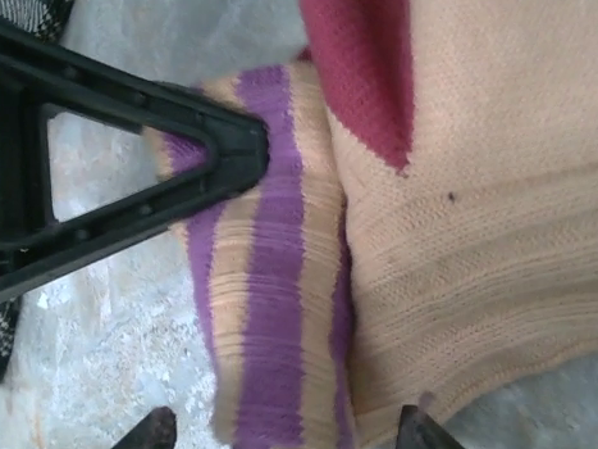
farther target (the spot at pixel (114,390), the spot at pixel (535,163))	The spot at pixel (114,390)
the spot at pixel (466,415) depth	10.5 cm
the spot at pixel (266,91) z-depth	12.1 cm
the spot at pixel (361,420) range from camera	11.0 cm
the spot at pixel (507,145) camera depth	9.1 cm
the spot at pixel (437,10) distance from lens	9.5 cm
